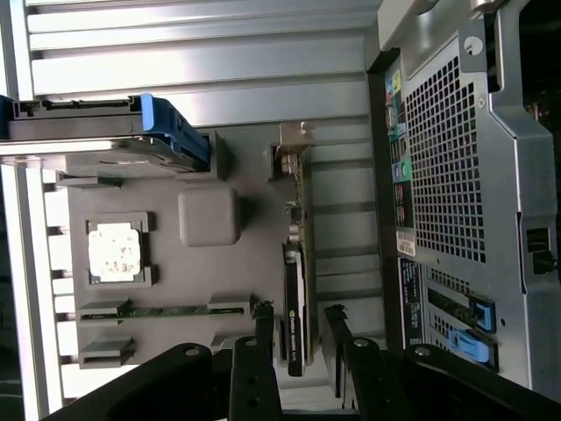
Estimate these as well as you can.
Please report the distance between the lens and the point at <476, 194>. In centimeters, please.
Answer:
Roughly 17.7 centimeters.
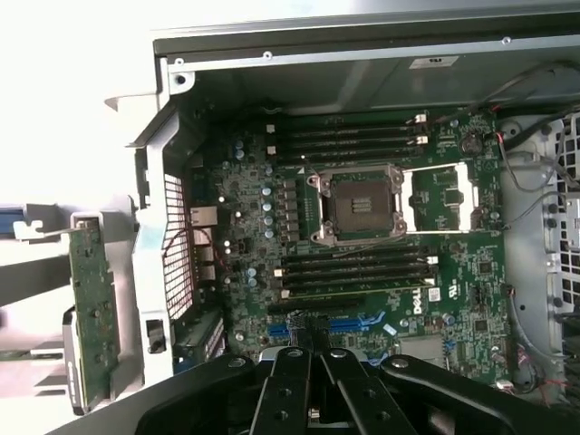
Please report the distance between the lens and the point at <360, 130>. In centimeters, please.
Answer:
Roughly 35.0 centimeters.
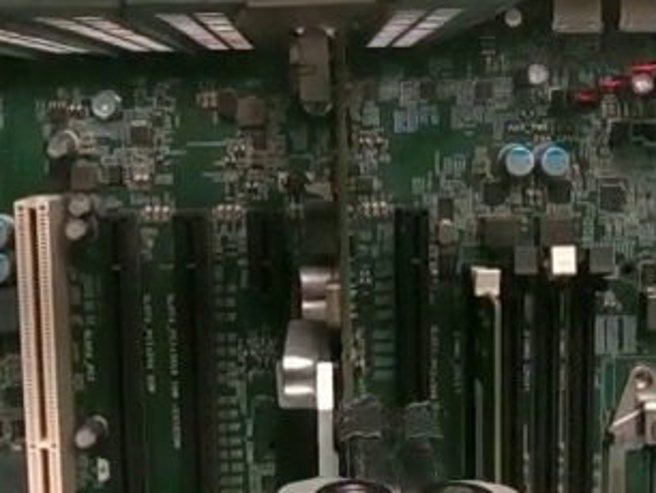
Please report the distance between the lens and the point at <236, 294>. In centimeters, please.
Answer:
Roughly 24.2 centimeters.
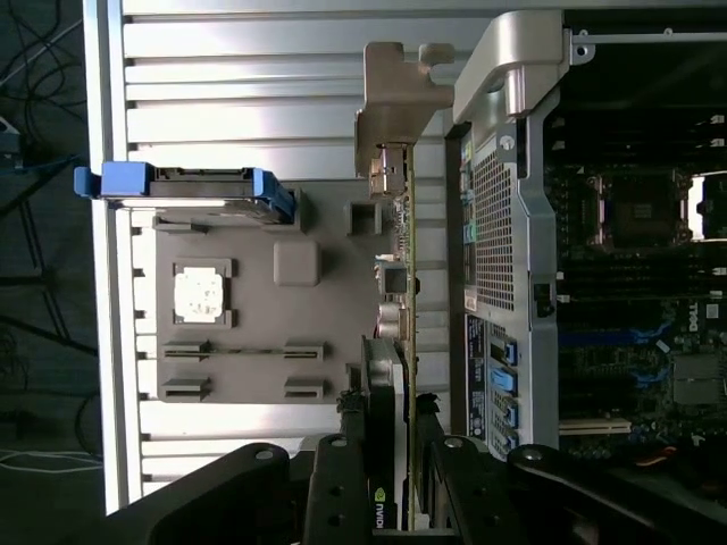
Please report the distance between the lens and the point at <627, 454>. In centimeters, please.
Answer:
Roughly 40.8 centimeters.
